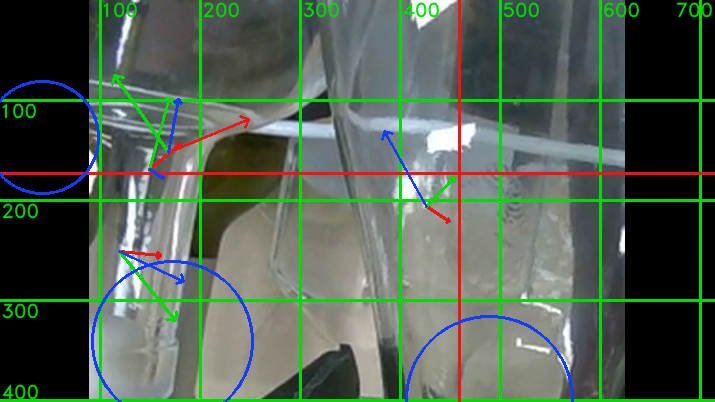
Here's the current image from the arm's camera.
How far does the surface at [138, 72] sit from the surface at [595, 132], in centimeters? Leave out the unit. 8.8
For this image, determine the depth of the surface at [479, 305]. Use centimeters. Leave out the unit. 12.1
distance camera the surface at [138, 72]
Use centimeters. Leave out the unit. 15.9
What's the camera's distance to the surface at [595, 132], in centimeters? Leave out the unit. 11.4
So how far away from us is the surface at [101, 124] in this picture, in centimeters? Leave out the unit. 16.6
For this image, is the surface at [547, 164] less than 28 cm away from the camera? yes
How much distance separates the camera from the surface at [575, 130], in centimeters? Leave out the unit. 11.5
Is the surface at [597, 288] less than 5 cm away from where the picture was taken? no
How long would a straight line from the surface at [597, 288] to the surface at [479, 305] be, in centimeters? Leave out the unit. 1.8
